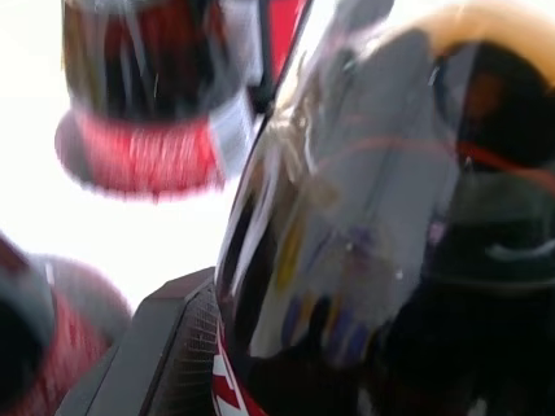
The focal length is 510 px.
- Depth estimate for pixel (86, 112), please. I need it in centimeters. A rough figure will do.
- 14cm
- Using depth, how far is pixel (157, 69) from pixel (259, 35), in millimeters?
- 77mm
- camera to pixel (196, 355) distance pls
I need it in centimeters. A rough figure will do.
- 7cm
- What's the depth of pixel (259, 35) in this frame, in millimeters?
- 203mm
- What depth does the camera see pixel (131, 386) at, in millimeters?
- 64mm
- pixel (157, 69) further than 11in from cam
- no
